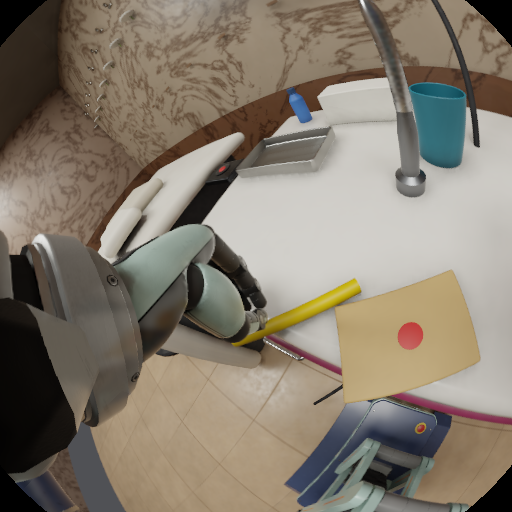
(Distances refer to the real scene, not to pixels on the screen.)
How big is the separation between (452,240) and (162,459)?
6.833 ft

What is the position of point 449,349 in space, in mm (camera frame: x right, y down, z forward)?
(170, 82, 101)

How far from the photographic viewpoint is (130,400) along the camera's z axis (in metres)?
1.398

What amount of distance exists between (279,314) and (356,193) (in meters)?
0.210

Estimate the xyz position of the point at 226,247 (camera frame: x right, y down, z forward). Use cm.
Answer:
(-2.3, -0.7, 15.1)

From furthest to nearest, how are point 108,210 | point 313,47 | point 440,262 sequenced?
point 108,210, point 313,47, point 440,262

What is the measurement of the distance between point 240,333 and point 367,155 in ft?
1.203

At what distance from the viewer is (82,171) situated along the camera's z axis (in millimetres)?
1732

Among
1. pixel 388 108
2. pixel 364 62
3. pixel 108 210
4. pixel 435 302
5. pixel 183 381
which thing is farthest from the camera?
pixel 108 210

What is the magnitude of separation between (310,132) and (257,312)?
448 mm

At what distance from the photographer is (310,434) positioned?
69.2 centimetres

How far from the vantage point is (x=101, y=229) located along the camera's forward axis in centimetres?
211.8

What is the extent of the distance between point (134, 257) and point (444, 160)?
0.384 meters

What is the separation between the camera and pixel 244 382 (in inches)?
41.18

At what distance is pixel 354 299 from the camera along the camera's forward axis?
0.633 feet

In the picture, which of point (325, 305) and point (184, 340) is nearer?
point (325, 305)

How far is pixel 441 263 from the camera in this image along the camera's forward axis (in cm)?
15.1

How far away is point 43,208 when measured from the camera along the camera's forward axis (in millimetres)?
1427

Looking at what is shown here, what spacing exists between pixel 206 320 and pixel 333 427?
927mm

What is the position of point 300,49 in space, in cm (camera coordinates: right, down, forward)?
(17.8, -82.7, 47.4)

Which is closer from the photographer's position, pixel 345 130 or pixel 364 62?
pixel 345 130

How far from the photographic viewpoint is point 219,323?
0.097m

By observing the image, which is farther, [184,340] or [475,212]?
[184,340]
